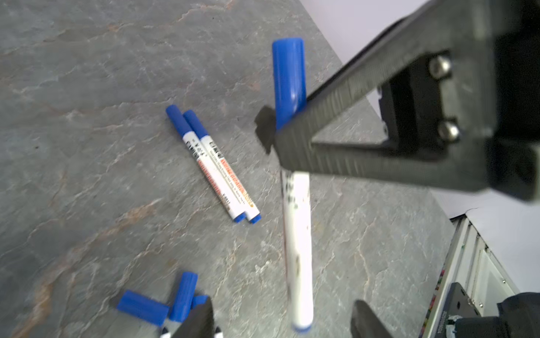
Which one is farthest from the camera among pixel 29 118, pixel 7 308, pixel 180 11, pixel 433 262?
pixel 433 262

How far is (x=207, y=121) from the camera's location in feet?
0.990

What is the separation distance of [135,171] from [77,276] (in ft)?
0.291

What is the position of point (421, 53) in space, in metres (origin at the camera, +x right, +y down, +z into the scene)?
(0.050, -0.035, 0.081)

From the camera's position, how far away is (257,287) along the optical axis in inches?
9.47

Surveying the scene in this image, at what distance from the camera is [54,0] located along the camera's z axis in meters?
0.270

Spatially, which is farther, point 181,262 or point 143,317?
point 181,262

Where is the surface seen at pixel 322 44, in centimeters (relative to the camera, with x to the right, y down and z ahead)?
(12.1, -26.1, 57.0)

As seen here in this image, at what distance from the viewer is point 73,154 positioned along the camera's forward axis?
21.3 cm

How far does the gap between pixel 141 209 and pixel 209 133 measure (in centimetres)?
11.1

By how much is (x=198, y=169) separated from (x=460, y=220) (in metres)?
0.615

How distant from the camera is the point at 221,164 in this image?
10.52 inches

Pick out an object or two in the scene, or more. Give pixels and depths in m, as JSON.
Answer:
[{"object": "capped pen", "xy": [296, 245], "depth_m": 0.113}]

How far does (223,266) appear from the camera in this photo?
0.233 meters

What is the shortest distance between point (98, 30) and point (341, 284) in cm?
38.4

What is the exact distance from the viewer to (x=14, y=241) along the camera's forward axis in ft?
0.562

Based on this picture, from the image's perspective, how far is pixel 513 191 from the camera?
7.9cm

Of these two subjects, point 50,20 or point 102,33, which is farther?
point 102,33
